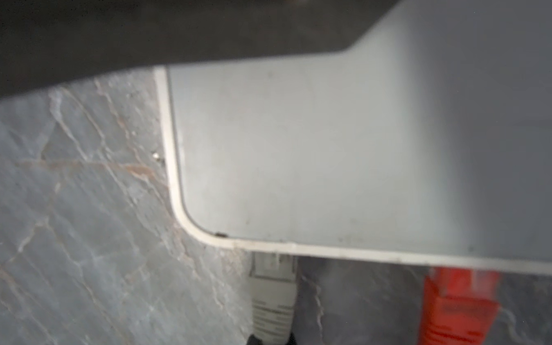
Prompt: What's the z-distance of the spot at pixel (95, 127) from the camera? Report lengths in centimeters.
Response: 8.4 cm

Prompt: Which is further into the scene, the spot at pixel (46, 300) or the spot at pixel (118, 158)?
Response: the spot at pixel (46, 300)

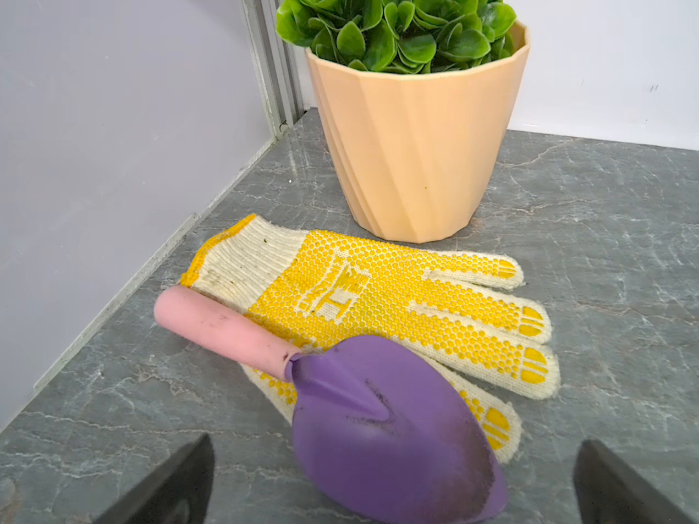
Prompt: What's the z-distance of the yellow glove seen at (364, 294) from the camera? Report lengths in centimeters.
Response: 24.1 cm

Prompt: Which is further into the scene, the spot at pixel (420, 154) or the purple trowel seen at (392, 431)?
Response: the spot at pixel (420, 154)

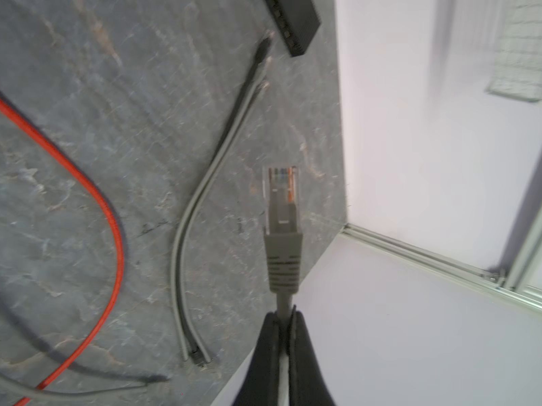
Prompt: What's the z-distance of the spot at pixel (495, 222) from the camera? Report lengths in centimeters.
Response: 46.5 cm

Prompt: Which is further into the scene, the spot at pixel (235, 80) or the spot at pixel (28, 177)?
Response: the spot at pixel (235, 80)

